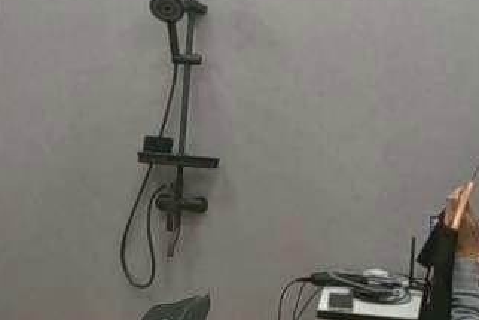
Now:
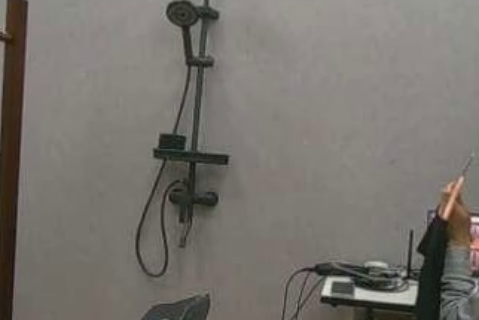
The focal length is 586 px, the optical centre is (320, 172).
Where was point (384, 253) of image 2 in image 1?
[384, 262]
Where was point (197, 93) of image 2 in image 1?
[184, 92]
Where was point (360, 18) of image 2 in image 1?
[357, 12]
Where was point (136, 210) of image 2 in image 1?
[120, 217]
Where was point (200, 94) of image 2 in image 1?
[187, 94]
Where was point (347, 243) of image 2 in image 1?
[344, 250]
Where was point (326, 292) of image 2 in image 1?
[323, 306]
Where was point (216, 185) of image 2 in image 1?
[205, 190]
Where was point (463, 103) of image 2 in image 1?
[466, 101]
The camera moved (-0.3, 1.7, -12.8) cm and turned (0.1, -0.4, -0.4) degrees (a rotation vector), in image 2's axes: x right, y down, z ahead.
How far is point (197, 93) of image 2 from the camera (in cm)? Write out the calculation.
Same point in image 1: (184, 92)
Lens distortion: small
Corrected for the turn = (184, 92) rotated by (-0.1, 0.4, 0.4) degrees = (189, 92)
Parallax in x = 189 - 197 = -8 px, too small to triangulate
Depth by eye ≈ 223.4 cm
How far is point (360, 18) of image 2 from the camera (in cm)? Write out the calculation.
Same point in image 1: (357, 12)
Lens distortion: small
Corrected for the turn = (357, 12) rotated by (-0.1, 0.4, 0.4) degrees = (362, 13)
Parallax in y = 13 - 18 = -5 px, too small to triangulate
Depth by eye ≈ 223.2 cm
